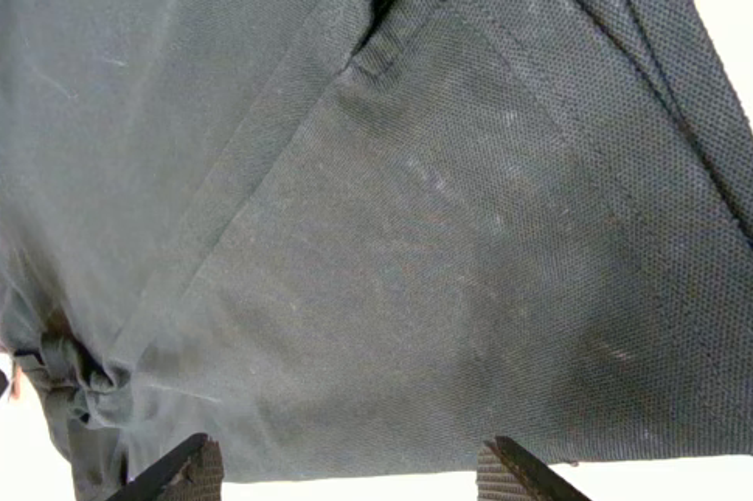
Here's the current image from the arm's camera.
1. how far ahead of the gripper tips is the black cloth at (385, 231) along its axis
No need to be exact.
0.08 meters.
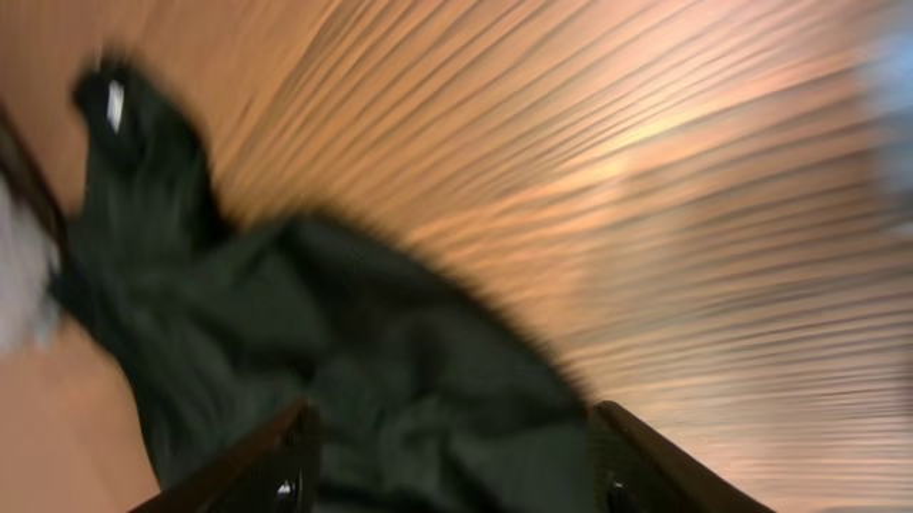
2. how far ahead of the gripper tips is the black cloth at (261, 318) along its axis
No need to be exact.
0.23 meters.
